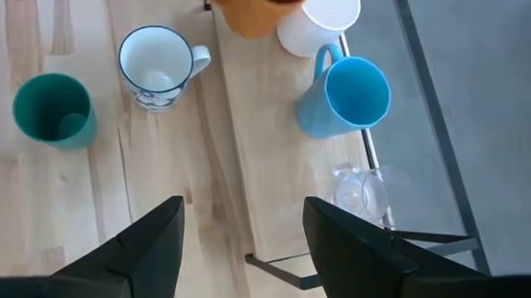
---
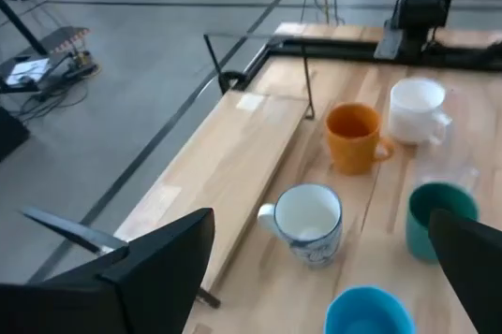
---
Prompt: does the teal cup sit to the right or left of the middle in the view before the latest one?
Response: left

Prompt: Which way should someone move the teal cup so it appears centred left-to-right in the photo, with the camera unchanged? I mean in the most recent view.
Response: left

